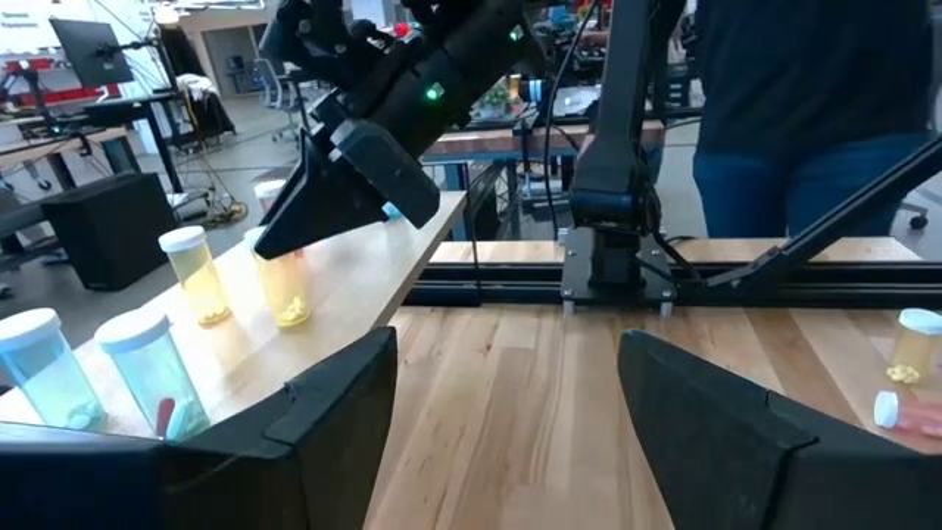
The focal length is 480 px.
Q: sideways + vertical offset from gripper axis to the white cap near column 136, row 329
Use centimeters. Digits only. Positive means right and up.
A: (-15.0, -3.5)
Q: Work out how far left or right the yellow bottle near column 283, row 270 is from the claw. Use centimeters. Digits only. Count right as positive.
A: -12.6
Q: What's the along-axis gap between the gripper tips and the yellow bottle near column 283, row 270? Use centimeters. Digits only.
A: 17.2
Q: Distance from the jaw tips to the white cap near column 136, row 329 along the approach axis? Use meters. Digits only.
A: 0.078
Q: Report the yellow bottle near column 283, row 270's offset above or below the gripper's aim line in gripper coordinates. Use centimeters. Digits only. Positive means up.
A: -4.3
